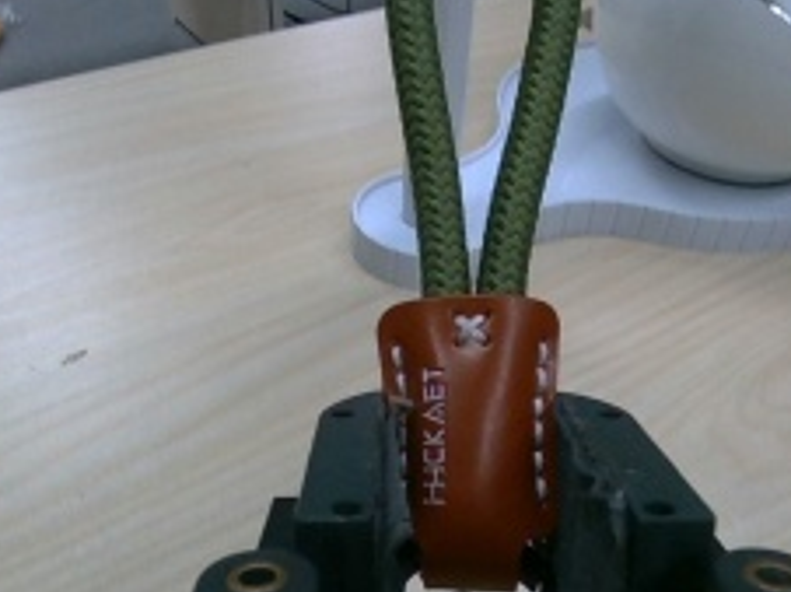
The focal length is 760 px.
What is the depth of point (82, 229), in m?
0.291
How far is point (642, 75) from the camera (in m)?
0.280
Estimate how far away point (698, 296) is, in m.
0.280
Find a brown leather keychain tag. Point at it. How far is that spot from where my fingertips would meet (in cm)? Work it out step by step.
Where the fingertips would meet: pixel (478, 446), depth ~ 11.2 cm
Brown leather keychain tag: pixel (467, 345), depth ~ 9.8 cm
Forward = object depth - fingertip depth = 9.8 - 11.2 = -1.4 cm
Right of the fingertips ~ -0.3 cm
Down from the fingertips ~ -1.4 cm
Distance = sqrt(forward**2 + right**2 + down**2) = sqrt((-1.4)**2 + (-0.3)**2 + (-1.4)**2) = 2.0 cm
